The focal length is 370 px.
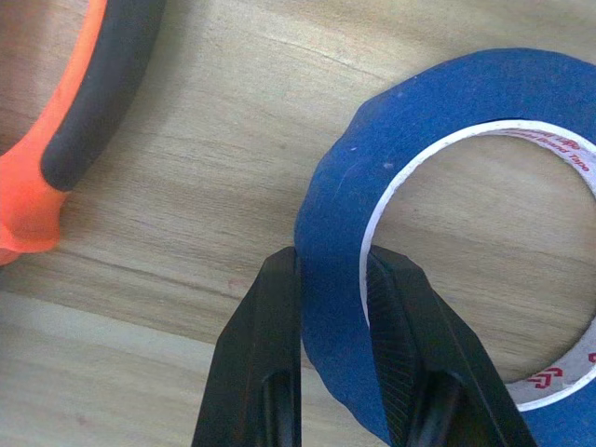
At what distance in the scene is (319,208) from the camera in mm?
95

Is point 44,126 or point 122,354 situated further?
point 122,354

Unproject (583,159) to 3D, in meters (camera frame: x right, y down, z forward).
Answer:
(0.081, -0.017, 0.100)

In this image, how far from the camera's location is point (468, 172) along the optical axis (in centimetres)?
10.9

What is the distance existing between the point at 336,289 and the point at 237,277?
0.037 metres

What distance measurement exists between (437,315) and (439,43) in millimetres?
79

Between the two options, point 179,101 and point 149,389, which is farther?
point 149,389

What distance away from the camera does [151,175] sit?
109mm

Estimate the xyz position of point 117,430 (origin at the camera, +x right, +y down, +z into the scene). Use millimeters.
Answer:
(-61, 74, 128)

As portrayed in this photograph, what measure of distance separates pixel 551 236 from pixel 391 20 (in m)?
0.083

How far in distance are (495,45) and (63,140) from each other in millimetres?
121

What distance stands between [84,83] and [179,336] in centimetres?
7.9

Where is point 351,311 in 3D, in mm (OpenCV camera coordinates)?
(15, 23, 92)

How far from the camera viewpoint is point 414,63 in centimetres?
10.5

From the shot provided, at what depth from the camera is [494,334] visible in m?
0.118

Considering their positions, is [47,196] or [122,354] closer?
[47,196]

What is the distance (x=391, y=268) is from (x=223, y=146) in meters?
0.059

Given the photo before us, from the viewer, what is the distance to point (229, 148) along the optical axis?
0.353ft

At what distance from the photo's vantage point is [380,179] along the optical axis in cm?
9.4

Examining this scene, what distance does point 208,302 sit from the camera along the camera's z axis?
0.385 feet

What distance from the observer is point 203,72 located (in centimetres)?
10.4
